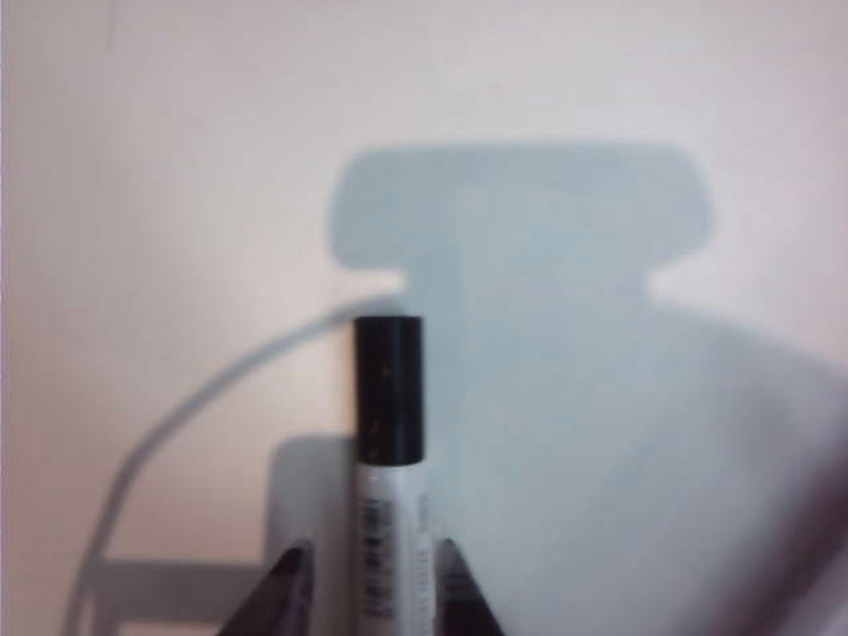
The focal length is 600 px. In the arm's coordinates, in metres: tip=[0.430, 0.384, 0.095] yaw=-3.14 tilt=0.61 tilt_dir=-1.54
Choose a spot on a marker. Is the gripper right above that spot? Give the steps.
Marker: at (387, 439)
Where the gripper would land: (391, 505)
Error right in the picture ≈ -0.001 m
Error up in the picture ≈ 0.013 m
Picture right, in the arm's axes = (cos(yaw), sin(yaw)) = (cos(-3.14), sin(-3.14)) = (-1.000, -0.002)
Picture up, in the arm's axes = (-sin(yaw), cos(yaw)) = (0.002, -1.000)
Move = error right × picture right + error up × picture up = -0.001 × (-1.000, -0.002) + 0.013 × (0.002, -1.000) = (0.001, -0.013) m
Target = tip + move = (0.430, 0.384) + (0.001, -0.013) = (0.431, 0.371) m
Length of the move = √(0.001² + (-0.013)²) = 0.013 m
Lined up (within 0.02 m)? 0.013 < 0.02, so yes
